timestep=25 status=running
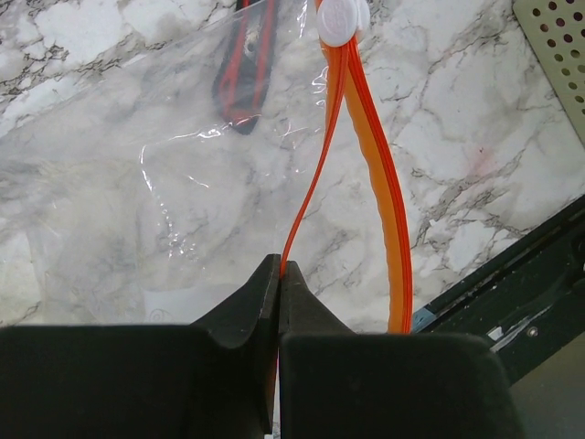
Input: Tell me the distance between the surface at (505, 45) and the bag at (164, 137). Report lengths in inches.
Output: about 12.1 inches
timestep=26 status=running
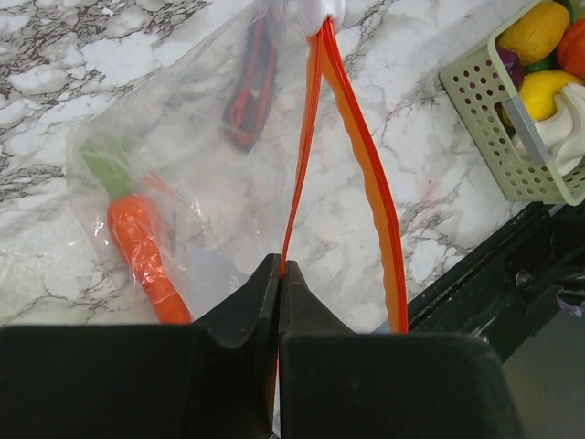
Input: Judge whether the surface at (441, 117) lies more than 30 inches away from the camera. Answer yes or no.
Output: no
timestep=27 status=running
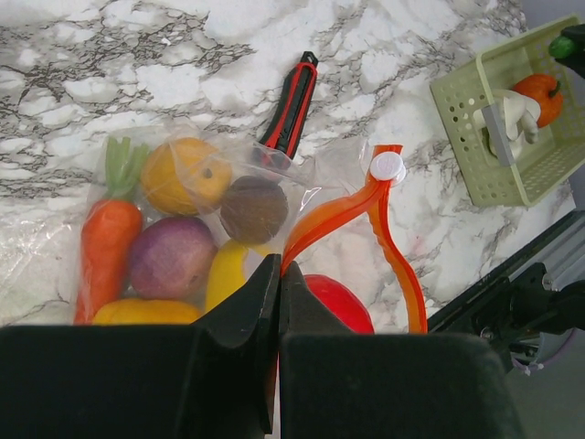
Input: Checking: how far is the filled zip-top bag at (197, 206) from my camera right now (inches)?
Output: about 11.3 inches
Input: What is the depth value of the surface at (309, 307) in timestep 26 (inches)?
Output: about 3.6 inches
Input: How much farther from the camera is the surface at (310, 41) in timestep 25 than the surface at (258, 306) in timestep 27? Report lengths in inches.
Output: 7.7 inches
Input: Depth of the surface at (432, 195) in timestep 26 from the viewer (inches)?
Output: about 16.8 inches
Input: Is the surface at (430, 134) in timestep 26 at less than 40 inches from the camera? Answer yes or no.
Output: yes
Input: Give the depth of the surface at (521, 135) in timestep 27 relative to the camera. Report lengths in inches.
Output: about 20.3 inches
